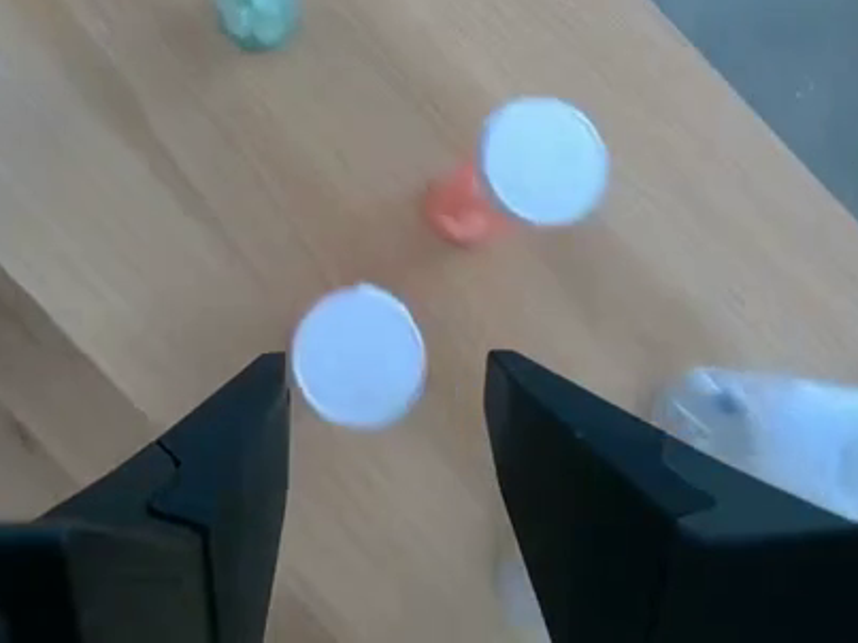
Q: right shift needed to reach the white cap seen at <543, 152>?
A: Yes.
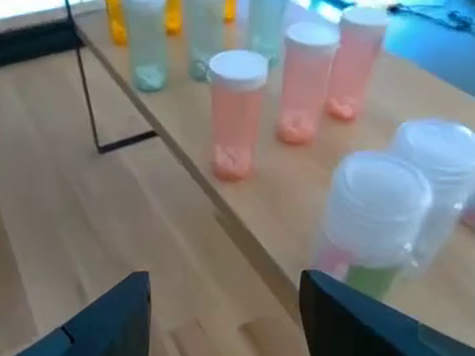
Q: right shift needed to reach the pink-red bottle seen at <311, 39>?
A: Yes.
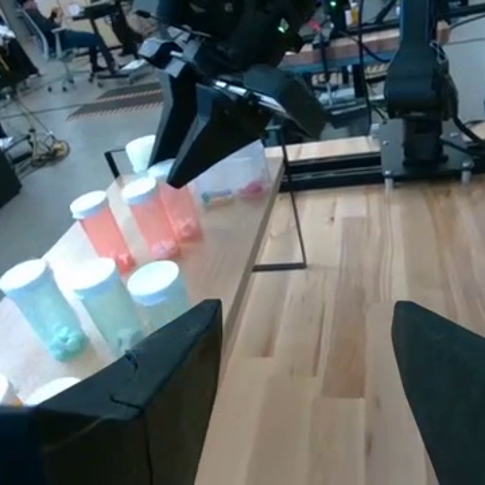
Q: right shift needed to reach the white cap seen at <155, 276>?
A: No.
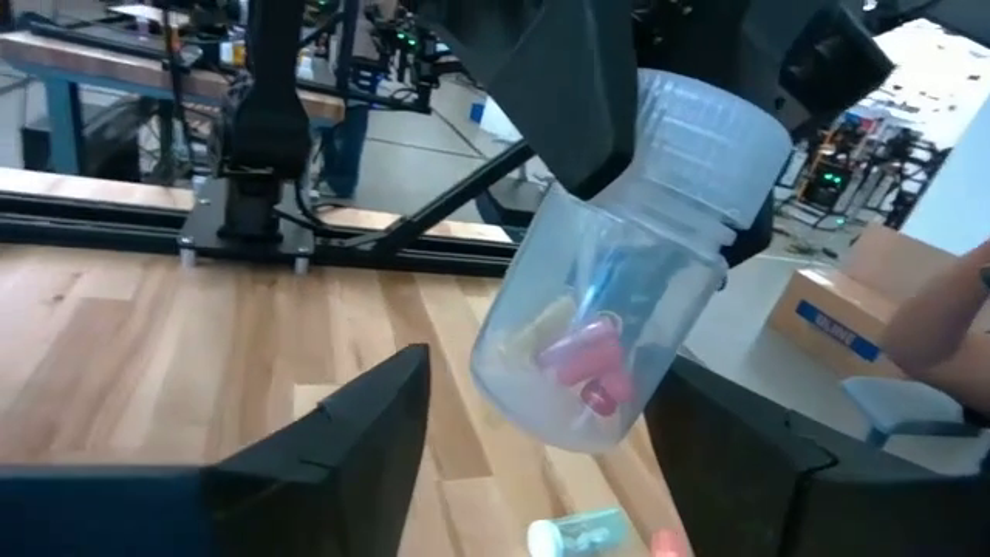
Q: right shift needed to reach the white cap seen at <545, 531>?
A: Yes.
